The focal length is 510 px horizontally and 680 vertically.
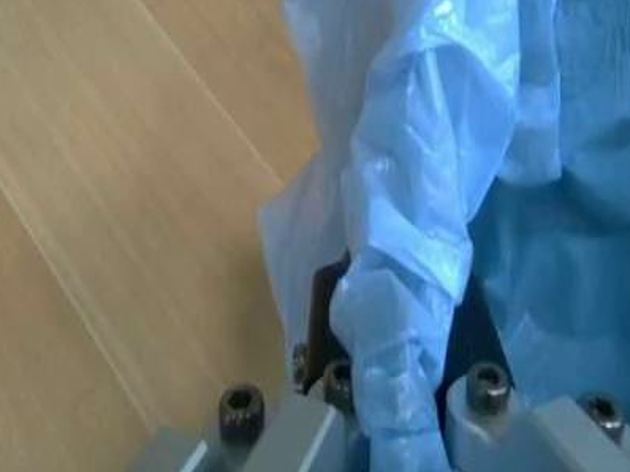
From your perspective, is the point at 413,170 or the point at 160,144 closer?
the point at 413,170

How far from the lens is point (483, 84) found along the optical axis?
11.0 centimetres

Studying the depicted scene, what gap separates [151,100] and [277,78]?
0.094 meters

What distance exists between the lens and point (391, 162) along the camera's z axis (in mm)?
107

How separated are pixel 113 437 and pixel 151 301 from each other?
0.214 ft

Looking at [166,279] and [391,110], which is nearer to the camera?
[391,110]

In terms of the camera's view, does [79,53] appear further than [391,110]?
Yes

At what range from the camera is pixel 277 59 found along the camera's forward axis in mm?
393

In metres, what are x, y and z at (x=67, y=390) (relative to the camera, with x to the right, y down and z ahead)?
(-0.149, 0.070, 0.313)

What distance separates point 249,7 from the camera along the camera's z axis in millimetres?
411

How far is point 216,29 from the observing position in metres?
0.404

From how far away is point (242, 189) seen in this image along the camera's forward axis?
35.7 centimetres

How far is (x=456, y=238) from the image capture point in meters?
0.107

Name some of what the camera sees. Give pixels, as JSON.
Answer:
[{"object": "bag liner", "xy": [396, 346]}]

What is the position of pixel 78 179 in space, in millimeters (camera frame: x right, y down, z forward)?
(-162, -29, 360)

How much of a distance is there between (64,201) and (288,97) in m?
0.164

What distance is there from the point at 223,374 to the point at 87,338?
0.087 m

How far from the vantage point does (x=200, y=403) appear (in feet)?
1.014
